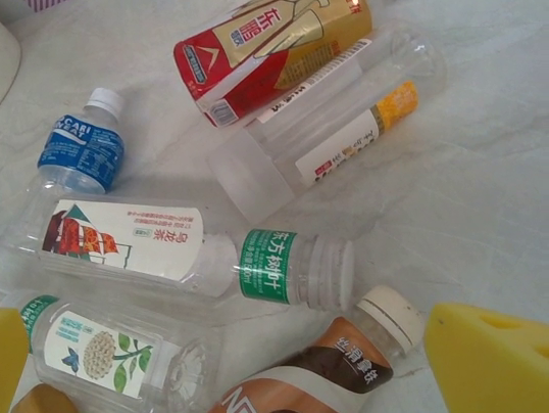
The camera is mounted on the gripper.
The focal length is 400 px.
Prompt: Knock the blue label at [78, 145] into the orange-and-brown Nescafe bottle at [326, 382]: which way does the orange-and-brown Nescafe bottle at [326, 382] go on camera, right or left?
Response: right

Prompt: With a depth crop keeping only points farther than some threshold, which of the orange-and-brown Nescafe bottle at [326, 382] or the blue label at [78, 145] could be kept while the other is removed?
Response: the blue label

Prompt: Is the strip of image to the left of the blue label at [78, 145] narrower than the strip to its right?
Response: yes

